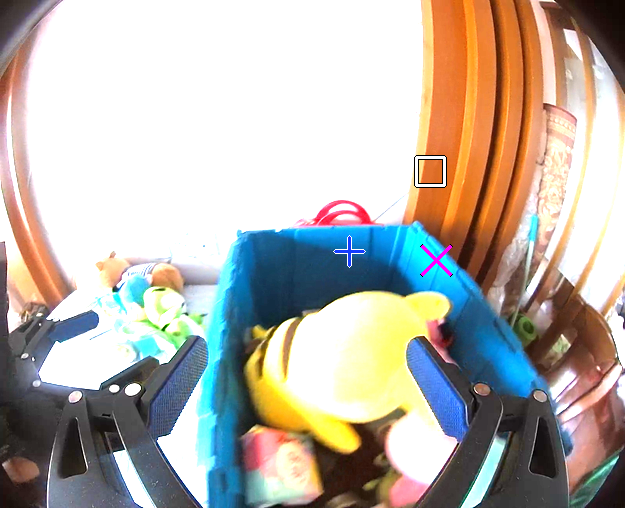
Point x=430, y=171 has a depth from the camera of 56.3 cm.
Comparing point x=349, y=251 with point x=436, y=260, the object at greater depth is point x=349, y=251.
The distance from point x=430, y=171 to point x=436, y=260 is 29.3 cm.
